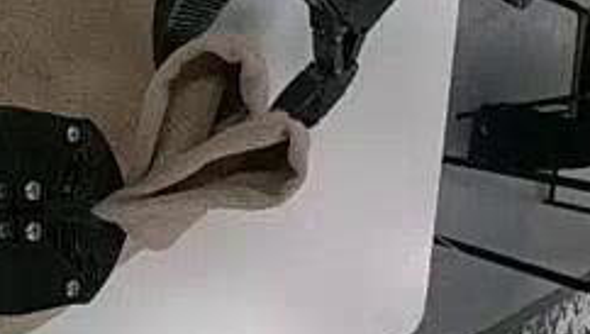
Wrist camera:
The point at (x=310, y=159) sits 49.4 cm from the camera.
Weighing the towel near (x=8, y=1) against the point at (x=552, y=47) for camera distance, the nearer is the towel near (x=8, y=1).
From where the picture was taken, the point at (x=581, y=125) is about 184.0 cm away.
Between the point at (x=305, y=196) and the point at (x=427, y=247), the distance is 22.9 cm.
